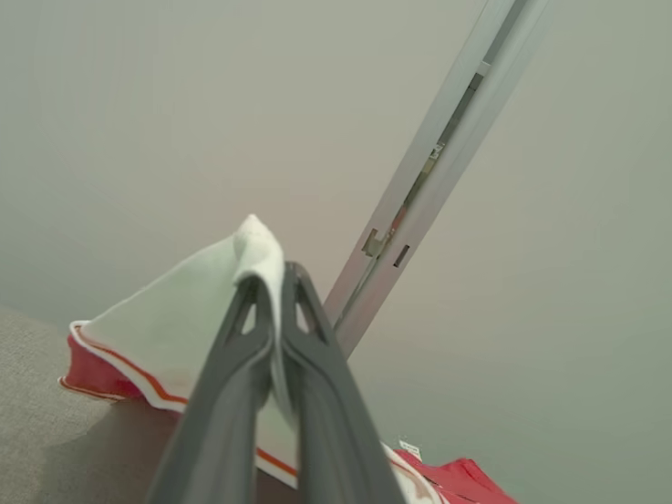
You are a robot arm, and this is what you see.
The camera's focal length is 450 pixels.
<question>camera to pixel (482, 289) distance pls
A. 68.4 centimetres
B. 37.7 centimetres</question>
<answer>A</answer>
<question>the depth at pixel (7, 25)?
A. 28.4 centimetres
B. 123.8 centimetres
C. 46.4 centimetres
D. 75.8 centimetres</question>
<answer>C</answer>
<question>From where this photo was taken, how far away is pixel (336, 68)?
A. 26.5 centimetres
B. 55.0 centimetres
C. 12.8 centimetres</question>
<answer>B</answer>
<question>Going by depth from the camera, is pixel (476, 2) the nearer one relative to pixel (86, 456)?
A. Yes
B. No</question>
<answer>B</answer>
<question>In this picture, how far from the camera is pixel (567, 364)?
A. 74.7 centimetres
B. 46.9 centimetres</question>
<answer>A</answer>
